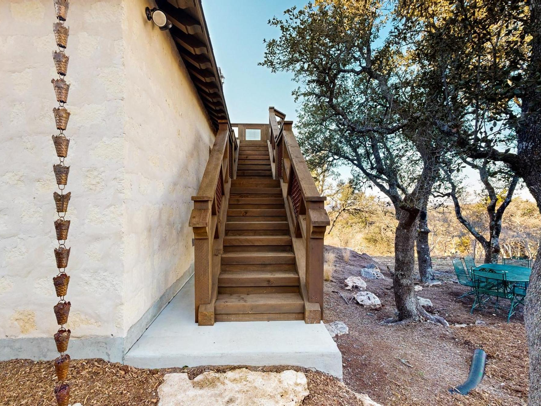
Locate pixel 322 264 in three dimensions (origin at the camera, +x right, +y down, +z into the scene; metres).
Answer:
(0.52, 0.62, 2.50)

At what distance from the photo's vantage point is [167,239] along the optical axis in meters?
2.96

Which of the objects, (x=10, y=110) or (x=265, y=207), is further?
(x=265, y=207)

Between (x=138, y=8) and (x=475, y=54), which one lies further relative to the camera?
(x=475, y=54)

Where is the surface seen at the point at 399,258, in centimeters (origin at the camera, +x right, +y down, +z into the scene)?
(276, 119, 543)

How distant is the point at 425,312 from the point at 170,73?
21.6 feet

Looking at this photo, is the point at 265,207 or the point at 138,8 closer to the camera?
the point at 138,8

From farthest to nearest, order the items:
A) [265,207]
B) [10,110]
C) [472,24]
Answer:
[265,207], [472,24], [10,110]

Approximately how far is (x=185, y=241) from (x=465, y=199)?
822cm

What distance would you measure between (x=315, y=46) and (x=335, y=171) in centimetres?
459

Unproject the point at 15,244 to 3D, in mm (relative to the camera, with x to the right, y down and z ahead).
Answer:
(-2025, 330, 1833)

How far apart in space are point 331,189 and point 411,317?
8.04 metres

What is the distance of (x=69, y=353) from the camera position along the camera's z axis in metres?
1.83

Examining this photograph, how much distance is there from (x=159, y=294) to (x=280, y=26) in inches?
200

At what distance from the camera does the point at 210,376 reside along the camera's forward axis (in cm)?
179

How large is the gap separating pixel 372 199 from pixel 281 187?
270 inches

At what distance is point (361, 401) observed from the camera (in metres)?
1.79

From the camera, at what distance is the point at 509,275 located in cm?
583

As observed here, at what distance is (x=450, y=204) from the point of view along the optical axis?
8.76 m

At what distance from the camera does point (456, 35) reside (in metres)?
2.96

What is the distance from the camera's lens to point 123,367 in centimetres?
182

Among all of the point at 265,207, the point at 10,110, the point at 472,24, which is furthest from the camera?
the point at 265,207

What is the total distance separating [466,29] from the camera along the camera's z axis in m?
2.90
